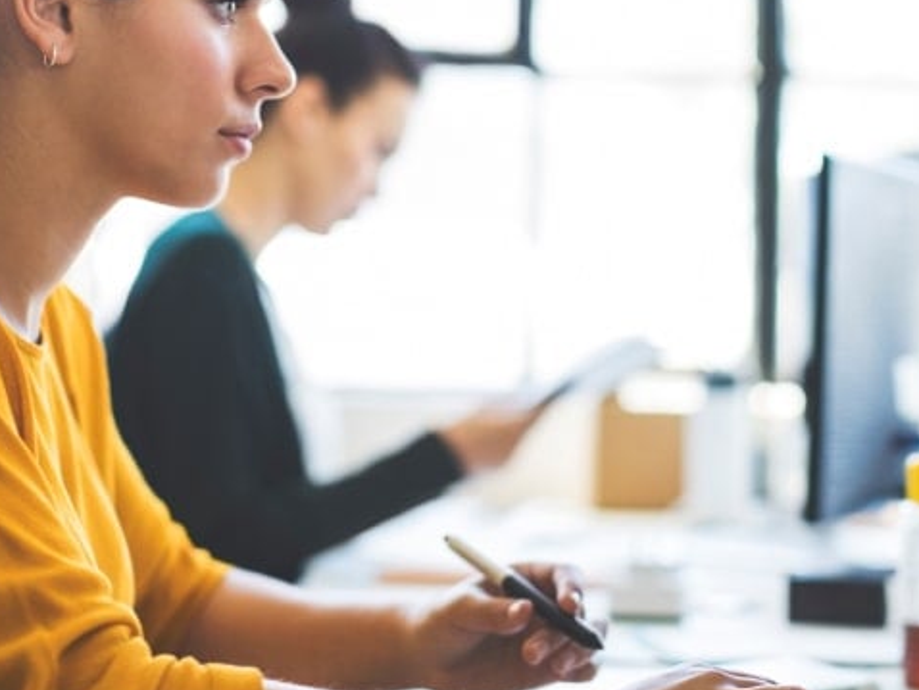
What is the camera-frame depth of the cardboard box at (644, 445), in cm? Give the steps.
Edge pixels: (615, 393), (615, 509)
Real span across the line of sight ≈ 23.8 cm
Span in pixels = 509 - 393 = 116 px
Focal length ≈ 1430 px
Distance = focal length * real span / span in pixels = 1430 * 23.8 / 116 = 293.4 cm
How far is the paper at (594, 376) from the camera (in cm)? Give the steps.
Edge pixels: (530, 406), (657, 348)
Real span across the line of sight ≈ 18.4 cm
Span in pixels = sqrt((657 - 530)^2 + (406 - 348)^2) = 140 px
Distance = focal length * real span / span in pixels = 1430 * 18.4 / 140 = 187.9 cm
